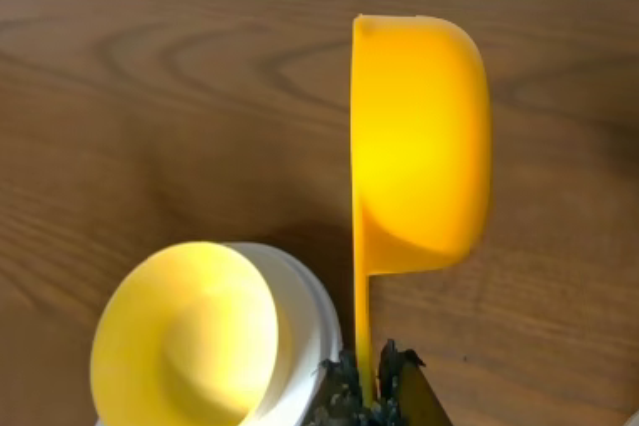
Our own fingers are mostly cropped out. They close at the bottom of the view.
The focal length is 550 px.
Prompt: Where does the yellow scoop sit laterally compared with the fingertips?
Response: Right by 0.5 inches

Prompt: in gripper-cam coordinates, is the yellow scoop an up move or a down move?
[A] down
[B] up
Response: [B]

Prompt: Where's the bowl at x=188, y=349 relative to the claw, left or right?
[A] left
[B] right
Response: [A]

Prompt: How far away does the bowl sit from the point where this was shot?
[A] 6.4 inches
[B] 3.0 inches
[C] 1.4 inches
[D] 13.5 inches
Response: [D]

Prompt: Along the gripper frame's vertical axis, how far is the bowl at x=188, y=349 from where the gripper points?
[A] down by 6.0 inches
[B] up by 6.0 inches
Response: [A]

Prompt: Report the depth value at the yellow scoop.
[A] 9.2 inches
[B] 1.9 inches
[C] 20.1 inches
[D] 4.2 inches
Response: [D]

